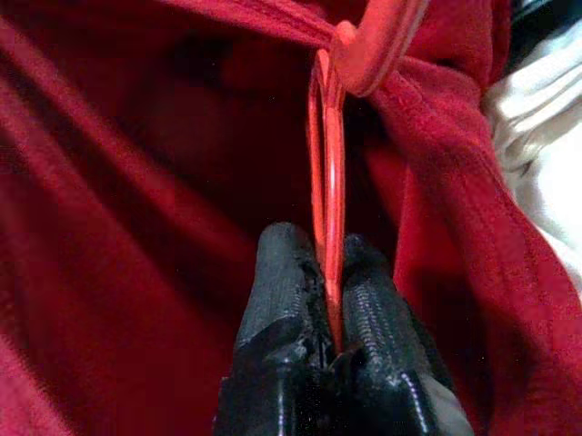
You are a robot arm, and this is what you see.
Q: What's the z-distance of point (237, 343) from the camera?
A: 6.1 cm.
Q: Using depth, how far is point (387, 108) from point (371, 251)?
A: 3.7 cm.
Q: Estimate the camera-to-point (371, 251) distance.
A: 7.7 cm.
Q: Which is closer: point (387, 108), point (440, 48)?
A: Point (387, 108).
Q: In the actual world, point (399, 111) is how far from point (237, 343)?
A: 6.6 cm.
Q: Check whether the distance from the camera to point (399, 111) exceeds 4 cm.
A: Yep.
